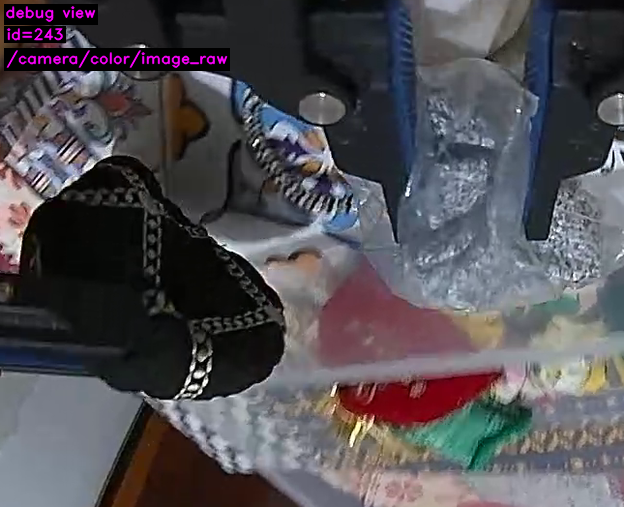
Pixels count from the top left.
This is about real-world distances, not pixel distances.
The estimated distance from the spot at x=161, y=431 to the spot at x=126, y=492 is 19.6 centimeters.
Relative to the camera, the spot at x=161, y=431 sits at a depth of 143.5 centimeters.
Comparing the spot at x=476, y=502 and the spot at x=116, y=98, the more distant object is the spot at x=476, y=502.
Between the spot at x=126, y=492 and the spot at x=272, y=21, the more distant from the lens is the spot at x=126, y=492.
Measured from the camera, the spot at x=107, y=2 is 7.0 centimeters away.
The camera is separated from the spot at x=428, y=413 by 25.5 centimeters.
